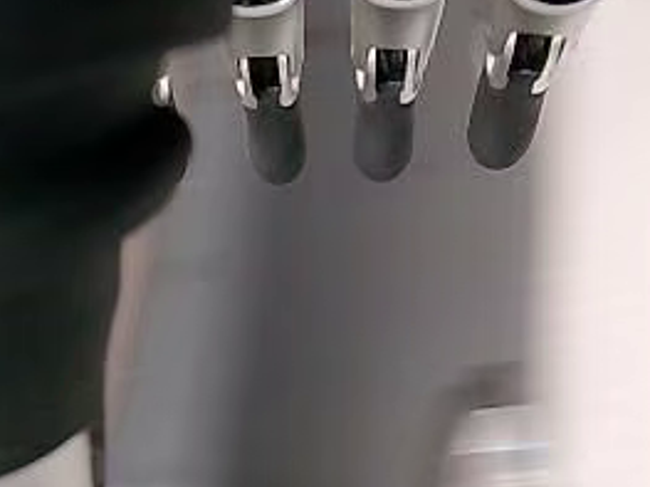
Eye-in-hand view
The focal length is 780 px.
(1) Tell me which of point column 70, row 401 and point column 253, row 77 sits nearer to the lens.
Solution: point column 70, row 401
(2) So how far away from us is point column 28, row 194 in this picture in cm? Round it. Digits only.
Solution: 6
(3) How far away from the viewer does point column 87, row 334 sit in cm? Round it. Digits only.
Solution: 8
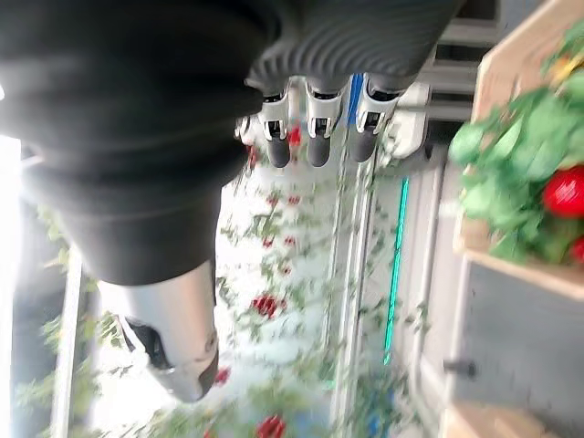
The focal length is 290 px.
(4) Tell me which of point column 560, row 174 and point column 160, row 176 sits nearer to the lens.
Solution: point column 160, row 176
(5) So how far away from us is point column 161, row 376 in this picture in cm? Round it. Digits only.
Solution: 10
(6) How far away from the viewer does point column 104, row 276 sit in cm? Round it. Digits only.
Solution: 8
